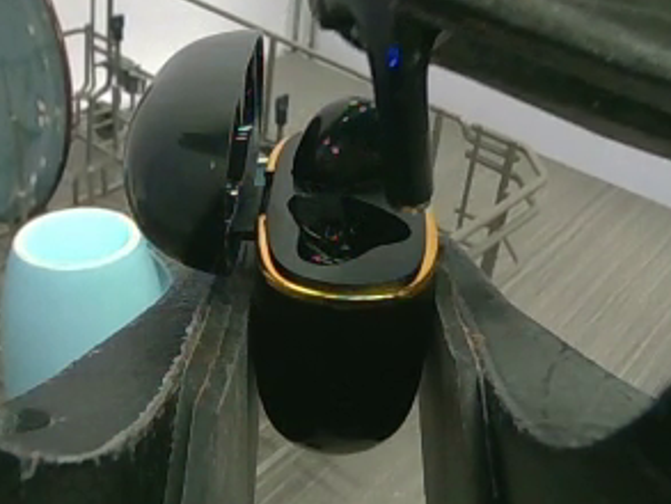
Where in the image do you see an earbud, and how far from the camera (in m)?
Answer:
<381, 83>, 0.095 m
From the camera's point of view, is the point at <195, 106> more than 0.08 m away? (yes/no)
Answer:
Yes
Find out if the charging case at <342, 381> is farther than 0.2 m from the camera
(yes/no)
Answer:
No
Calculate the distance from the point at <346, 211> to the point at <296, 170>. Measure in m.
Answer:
0.010
